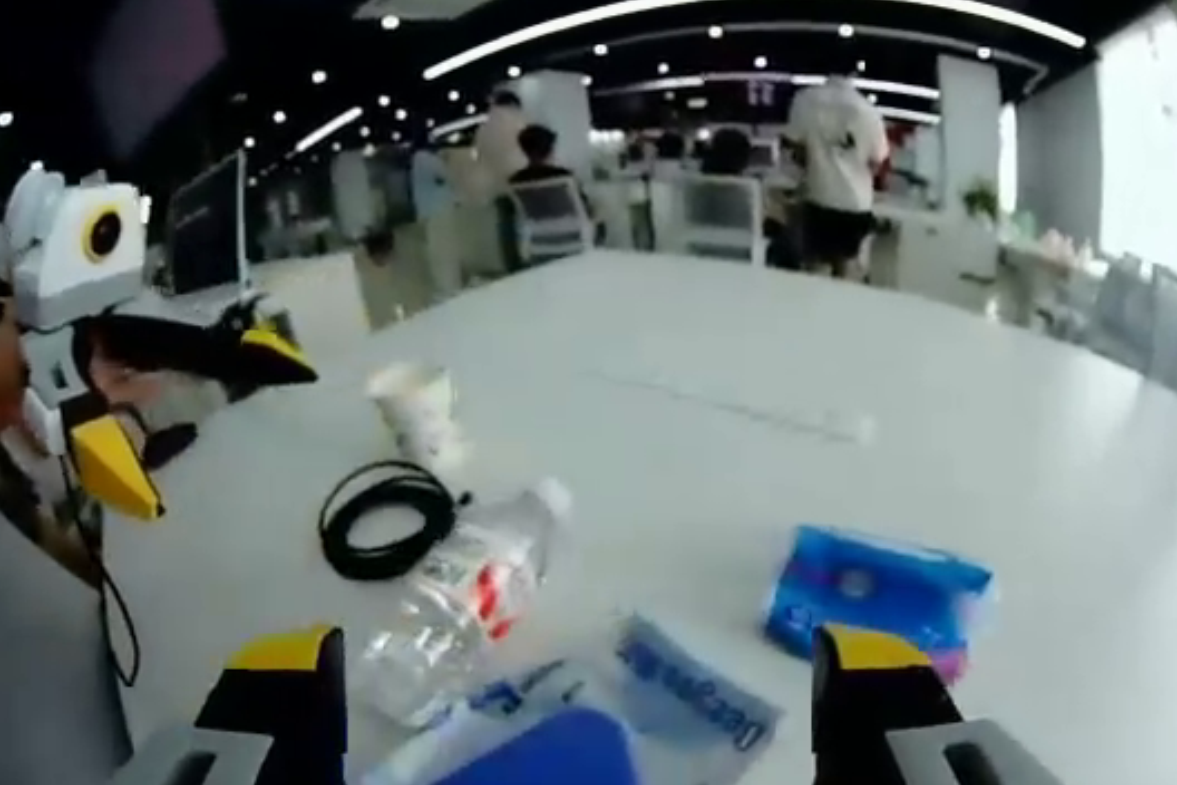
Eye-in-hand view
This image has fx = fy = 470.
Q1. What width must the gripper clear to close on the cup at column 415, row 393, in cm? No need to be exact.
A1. That'd be about 6 centimetres.

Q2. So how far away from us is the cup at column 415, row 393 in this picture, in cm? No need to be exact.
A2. The cup at column 415, row 393 sits about 36 centimetres away.

